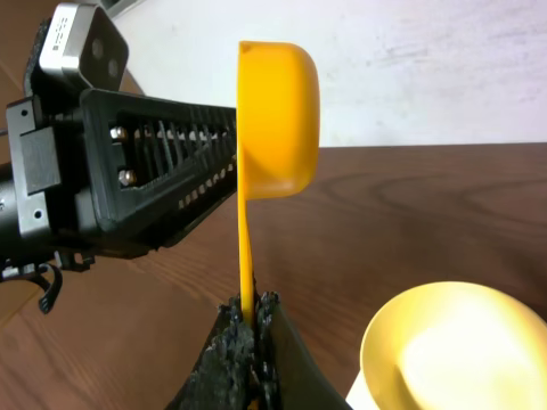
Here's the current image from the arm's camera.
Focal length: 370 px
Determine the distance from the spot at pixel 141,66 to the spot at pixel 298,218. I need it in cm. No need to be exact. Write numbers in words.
Fifty-four centimetres
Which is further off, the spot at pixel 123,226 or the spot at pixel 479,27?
The spot at pixel 479,27
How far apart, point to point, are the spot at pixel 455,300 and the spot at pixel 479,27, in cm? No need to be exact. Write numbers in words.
Thirty-one centimetres
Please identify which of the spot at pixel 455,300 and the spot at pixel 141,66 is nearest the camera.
The spot at pixel 455,300
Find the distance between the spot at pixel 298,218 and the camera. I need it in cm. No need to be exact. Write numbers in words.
Fifty-six centimetres
